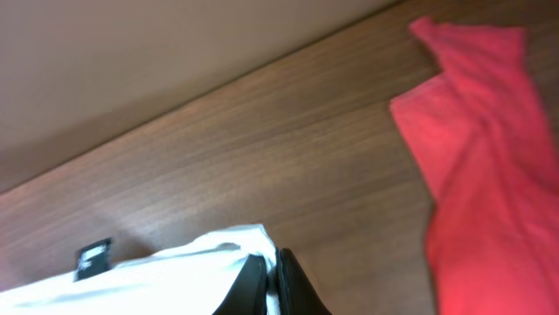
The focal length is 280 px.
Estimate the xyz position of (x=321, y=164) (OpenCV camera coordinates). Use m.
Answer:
(0.063, 0.012, 0.400)

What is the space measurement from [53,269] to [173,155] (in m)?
0.27

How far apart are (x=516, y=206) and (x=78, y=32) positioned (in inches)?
20.39

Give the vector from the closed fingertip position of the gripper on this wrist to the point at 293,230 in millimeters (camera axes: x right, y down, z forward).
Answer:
(22, 66, 294)

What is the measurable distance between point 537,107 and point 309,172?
297 mm

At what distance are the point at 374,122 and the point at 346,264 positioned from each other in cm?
19.5

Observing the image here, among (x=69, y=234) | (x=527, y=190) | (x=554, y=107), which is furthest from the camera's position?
(x=69, y=234)

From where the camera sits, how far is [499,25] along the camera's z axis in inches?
15.41

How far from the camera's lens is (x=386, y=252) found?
1.171 feet

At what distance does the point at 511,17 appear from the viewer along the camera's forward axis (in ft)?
1.28

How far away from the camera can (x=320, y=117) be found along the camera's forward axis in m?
0.42

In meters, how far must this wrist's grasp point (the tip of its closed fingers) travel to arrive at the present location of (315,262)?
0.30

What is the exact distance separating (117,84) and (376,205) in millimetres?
379

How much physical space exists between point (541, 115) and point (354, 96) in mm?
229

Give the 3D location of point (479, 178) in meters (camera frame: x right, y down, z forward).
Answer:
(0.248, 0.026, 0.344)

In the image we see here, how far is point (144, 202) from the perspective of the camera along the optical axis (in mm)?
448

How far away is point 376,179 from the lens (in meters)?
0.38

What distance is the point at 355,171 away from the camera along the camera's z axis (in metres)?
0.39

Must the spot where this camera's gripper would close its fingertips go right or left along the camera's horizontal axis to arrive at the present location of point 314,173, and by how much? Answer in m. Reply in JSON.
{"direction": "right", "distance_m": 0.053}

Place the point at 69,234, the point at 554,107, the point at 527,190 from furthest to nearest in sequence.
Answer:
1. the point at 69,234
2. the point at 554,107
3. the point at 527,190

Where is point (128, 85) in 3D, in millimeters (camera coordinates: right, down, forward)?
(-202, -97, 385)

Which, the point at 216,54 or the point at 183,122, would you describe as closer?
the point at 216,54

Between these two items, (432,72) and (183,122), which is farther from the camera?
(183,122)

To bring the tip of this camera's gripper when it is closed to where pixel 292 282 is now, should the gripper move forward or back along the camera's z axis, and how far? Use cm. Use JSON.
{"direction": "back", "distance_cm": 2.7}

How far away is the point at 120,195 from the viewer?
1.511 feet

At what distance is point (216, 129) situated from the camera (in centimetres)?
45.0

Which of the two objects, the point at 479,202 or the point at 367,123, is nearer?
the point at 479,202
